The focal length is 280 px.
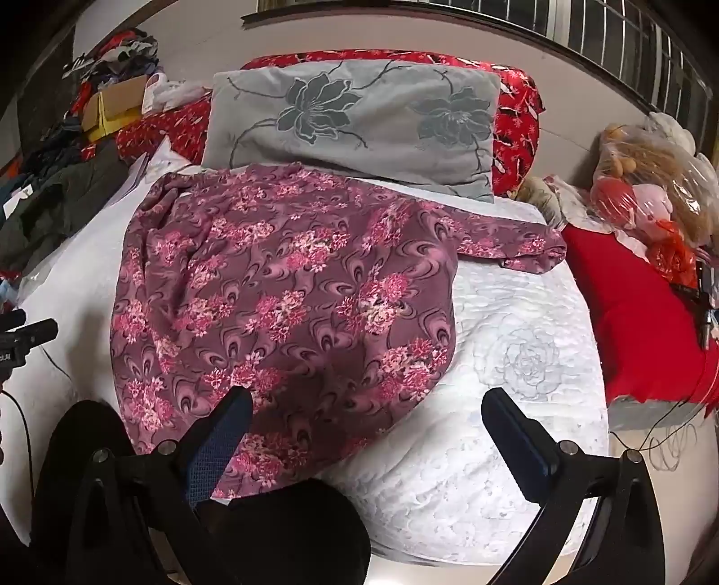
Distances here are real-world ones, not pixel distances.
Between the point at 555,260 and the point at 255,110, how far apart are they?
61.0 centimetres

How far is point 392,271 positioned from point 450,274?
51 millimetres

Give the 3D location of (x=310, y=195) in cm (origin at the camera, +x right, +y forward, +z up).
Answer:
(-8.7, 41.5, 18.3)

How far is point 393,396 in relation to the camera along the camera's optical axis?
0.220 m

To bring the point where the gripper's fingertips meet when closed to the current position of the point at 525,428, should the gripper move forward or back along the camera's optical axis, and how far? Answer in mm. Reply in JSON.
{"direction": "back", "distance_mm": 55}

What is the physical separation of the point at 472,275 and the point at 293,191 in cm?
30.9

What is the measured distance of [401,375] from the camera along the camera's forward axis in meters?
0.227

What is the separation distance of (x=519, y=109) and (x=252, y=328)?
666mm

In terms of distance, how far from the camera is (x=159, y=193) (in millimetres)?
394

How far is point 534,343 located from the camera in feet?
0.860

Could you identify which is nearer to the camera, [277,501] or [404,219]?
[277,501]

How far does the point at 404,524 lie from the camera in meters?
0.194

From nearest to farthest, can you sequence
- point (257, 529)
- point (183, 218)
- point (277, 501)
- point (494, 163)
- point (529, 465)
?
1. point (529, 465)
2. point (257, 529)
3. point (277, 501)
4. point (183, 218)
5. point (494, 163)

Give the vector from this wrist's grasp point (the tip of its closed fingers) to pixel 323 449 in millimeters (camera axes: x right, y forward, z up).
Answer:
(-34, 72, -78)

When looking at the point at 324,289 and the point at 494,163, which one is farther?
the point at 494,163

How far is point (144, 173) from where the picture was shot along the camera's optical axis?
588mm

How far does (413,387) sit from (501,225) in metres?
0.289

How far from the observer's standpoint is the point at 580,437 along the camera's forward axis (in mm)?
194

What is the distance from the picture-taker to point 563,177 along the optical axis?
0.705 meters

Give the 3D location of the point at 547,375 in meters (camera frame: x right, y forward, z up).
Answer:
(0.192, 0.239, -0.071)

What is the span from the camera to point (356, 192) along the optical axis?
0.418 m

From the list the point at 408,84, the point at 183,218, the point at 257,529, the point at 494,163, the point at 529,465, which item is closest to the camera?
the point at 529,465

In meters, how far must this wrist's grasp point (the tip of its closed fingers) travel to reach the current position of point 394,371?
0.107

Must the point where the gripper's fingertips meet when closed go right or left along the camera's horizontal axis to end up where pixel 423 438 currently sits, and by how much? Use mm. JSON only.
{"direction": "right", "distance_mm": 48}

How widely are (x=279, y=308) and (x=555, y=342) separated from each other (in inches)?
12.24

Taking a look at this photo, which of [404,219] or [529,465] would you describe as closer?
[529,465]

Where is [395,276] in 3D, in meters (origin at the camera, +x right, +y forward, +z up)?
(0.028, 0.244, 0.028)
